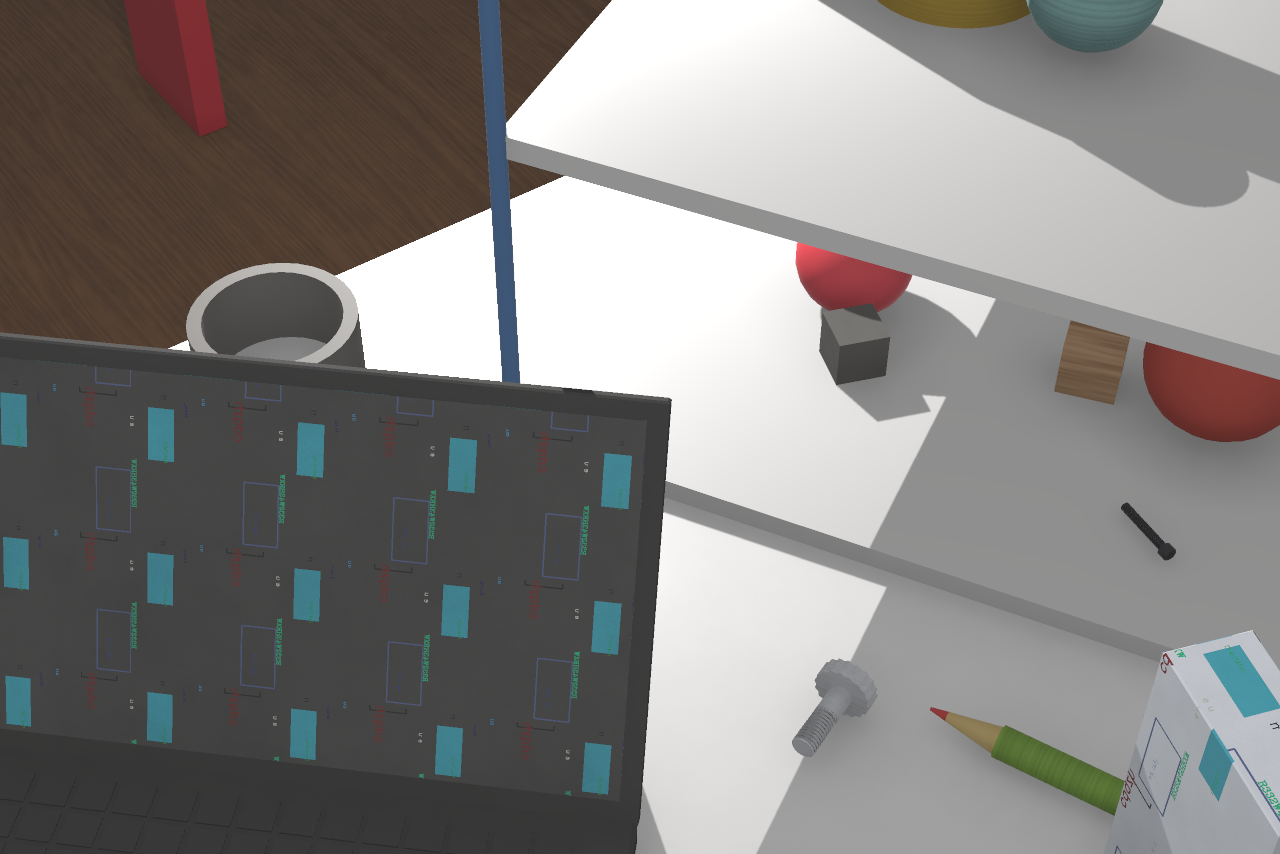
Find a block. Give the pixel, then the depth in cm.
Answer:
(854, 344), 106.2 cm

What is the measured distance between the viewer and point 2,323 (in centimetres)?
248.6

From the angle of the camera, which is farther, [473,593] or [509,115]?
[509,115]

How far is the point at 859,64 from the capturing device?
3.152ft

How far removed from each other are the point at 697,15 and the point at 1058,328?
0.283m

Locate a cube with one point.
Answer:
(1091, 363)

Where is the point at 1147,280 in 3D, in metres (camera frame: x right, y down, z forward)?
(0.216, -0.062, 0.846)

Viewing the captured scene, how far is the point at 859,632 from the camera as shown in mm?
972

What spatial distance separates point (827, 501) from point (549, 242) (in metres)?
0.271

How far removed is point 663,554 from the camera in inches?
39.71

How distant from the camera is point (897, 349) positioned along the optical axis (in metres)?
1.101

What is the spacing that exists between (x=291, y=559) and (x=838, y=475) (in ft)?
1.005

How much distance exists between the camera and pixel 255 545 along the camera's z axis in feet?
2.840

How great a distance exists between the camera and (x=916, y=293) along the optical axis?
3.724 feet

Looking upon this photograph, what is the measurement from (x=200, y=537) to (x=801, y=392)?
35.5cm

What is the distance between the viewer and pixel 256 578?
87.0cm

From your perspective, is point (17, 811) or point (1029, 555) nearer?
point (17, 811)

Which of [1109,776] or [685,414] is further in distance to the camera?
[685,414]

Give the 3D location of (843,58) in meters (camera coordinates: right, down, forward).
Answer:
(0.099, -0.179, 0.964)
